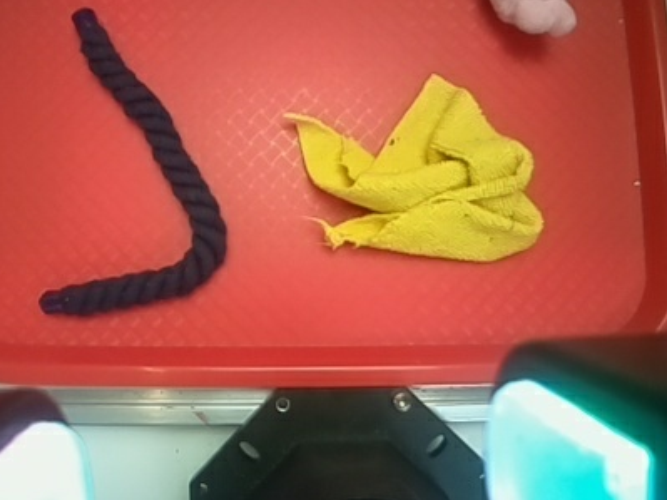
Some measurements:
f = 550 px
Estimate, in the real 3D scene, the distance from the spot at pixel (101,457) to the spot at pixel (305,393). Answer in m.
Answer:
0.112 m
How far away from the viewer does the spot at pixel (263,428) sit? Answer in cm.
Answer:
25.7 cm
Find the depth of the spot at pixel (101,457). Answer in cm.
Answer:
27.5 cm
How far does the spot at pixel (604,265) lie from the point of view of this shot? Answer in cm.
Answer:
30.3 cm
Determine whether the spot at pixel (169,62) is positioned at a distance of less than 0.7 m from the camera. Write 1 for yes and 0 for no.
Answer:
1
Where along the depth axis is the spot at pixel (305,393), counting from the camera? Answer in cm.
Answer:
26.7 cm
